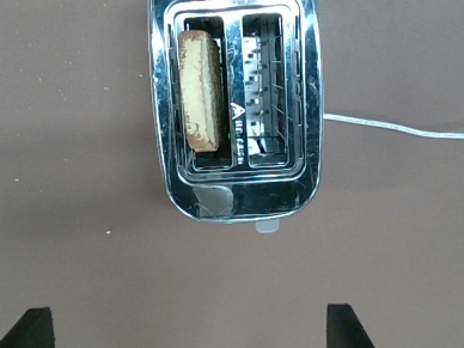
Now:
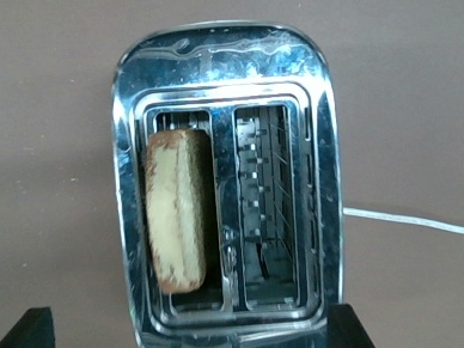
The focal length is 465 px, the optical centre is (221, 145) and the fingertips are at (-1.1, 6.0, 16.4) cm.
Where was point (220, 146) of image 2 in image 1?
[231, 43]
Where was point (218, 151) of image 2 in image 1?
[230, 47]
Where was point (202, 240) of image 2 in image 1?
[217, 115]
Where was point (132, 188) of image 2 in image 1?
[165, 74]
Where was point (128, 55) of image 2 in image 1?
out of view
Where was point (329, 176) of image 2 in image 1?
[312, 67]
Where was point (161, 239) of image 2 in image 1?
[190, 103]
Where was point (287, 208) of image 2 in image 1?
[280, 97]
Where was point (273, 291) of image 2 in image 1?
[268, 159]
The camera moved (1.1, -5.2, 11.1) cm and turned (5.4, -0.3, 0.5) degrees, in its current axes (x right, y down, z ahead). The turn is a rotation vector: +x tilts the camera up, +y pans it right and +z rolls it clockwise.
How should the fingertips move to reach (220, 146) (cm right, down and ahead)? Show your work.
Match in image 1: (231, 43)
Lens distortion: small
Corrected for the turn = (231, 43) rotated by (-5.4, 0.3, -0.5) degrees = (233, 88)
Shift in y = 88 - 146 = -58 px
Pixels from centre = 88 - 145 = -57 px
Depth = (focal length · move down - pixels from centre · move ahead) / shift = (465 · (-5.2) - (-57) · 11.1) / (-58) = (-2418 - (-632.7)) / (-58) = -1785.3 / (-58) = 30.8 cm
Right of the camera = (x - centre x) · depth / focal length = (220 - 221) · 30.8 / 465 = -0.1 cm
Down from the camera = (y - centre y) · depth / focal length = (146 - 145) · 30.8 / 465 = 0.1 cm
From the fingertips = (right, down, depth) - fingertips = (-0.1, 0.1, 30.8) - (-1.1, 6.0, 16.4) = (1.0, -5.9, 14.4) cm
Would the fingertips close on that exact spot? no
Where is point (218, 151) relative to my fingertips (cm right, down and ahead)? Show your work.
Match in image 1: (230, 47)
Lens distortion: small
Corrected for the turn = (230, 47) rotated by (-5.4, 0.3, -0.5) degrees = (232, 92)
Shift in y = 92 - 151 = -59 px
Pixels from centre = 92 - 145 = -53 px
Depth = (focal length · move down - pixels from centre · move ahead) / shift = (465 · (-5.2) - (-53) · 11.1) / (-59) = (-2418 - (-588.3)) / (-59) = -1829.7 / (-59) = 31.0 cm
Right of the camera = (x - centre x) · depth / focal length = (218 - 221) · 31.0 / 465 = -0.2 cm
Down from the camera = (y - centre y) · depth / focal length = (151 - 145) · 31.0 / 465 = 0.4 cm
From the fingertips = (right, down, depth) - fingertips = (-0.2, 0.4, 31.0) - (-1.1, 6.0, 16.4) = (0.9, -5.6, 14.6) cm
Would the fingertips close on that exact spot? no
